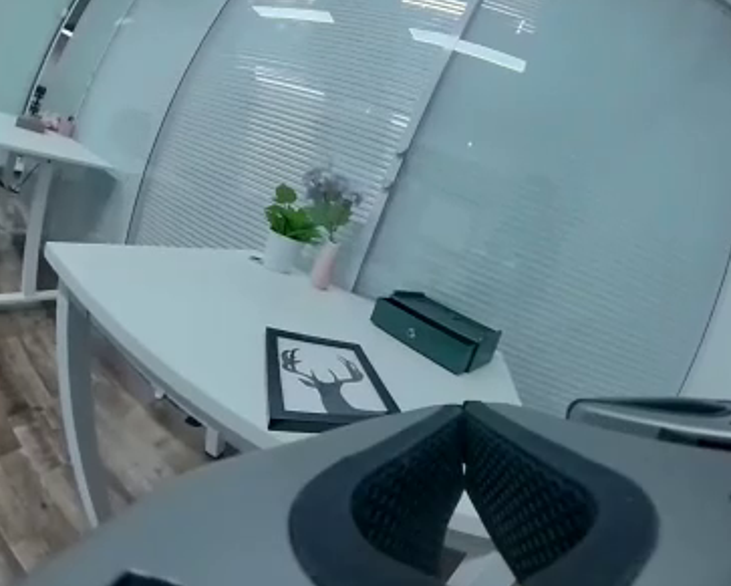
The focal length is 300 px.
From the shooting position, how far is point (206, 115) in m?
1.063

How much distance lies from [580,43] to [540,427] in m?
1.112

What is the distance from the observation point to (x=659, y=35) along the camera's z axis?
1.531ft

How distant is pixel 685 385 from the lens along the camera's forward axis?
58.1cm

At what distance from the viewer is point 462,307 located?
2.650 ft

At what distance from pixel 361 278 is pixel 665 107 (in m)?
1.092

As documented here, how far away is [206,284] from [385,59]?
81.6cm

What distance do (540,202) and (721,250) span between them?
633mm

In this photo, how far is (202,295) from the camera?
0.511 m

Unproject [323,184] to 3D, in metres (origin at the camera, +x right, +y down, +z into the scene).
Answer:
(-0.110, -0.260, 0.732)

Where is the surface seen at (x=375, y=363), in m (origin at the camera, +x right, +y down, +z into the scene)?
(0.014, 0.114, 0.495)

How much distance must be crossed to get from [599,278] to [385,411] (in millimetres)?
703

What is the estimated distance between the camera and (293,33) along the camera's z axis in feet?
2.997

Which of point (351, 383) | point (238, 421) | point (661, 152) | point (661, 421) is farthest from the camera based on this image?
point (661, 152)

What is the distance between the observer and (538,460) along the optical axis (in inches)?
2.57

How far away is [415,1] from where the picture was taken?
75.2 cm

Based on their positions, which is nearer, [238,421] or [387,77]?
[238,421]

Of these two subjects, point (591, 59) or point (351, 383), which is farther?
point (591, 59)

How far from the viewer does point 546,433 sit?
0.075 meters

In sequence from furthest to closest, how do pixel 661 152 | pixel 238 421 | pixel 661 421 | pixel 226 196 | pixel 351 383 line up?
1. pixel 226 196
2. pixel 661 152
3. pixel 351 383
4. pixel 238 421
5. pixel 661 421

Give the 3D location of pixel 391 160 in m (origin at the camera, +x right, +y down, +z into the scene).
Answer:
(0.061, -0.380, 0.826)

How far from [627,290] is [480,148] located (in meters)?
0.596

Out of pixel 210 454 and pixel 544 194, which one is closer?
pixel 544 194
